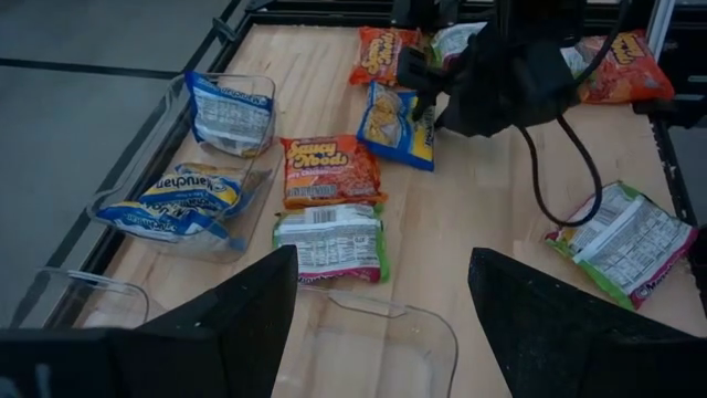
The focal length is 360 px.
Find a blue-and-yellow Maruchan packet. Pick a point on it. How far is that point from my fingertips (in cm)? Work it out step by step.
Where the fingertips would meet: pixel (389, 265), depth ≈ 11.0 cm
Blue-and-yellow Maruchan packet: pixel (393, 122), depth ≈ 52.4 cm
Forward = object depth - fingertip depth = 52.4 - 11.0 = 41.4 cm
Right of the fingertips ≈ 4.5 cm
Down from the fingertips ≈ -13.6 cm
Distance = sqrt(forward^2 + right^2 + down^2) = sqrt(41.4^2 + 4.5^2 + (-13.6)^2) = 43.8 cm
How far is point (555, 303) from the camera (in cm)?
6.8
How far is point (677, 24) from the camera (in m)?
0.626
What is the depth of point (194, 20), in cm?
267.5
